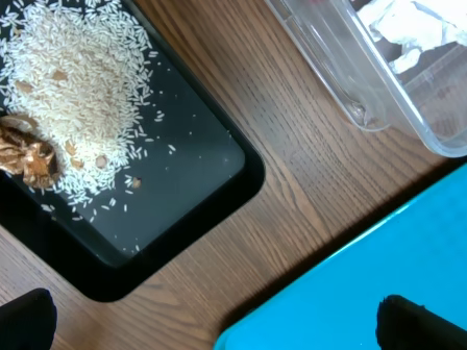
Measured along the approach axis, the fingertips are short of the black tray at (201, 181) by 19.7 centimeters.
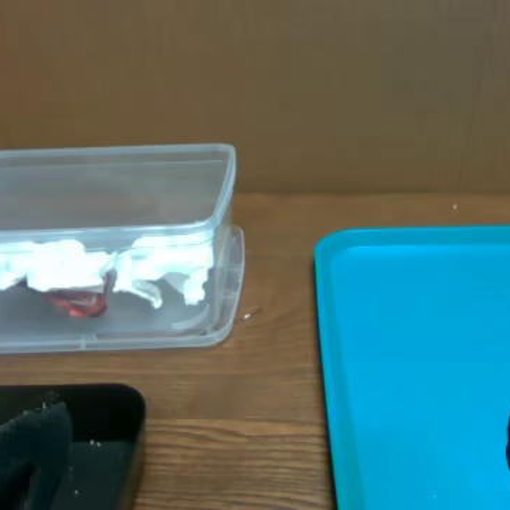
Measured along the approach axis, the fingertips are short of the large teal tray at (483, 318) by 25.2 centimeters.
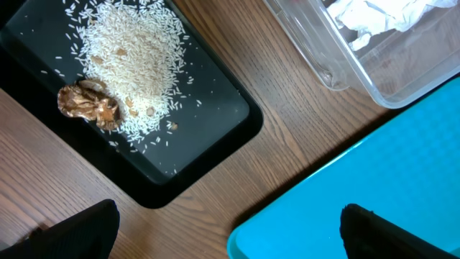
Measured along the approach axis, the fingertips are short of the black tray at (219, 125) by 19.7 centimeters.
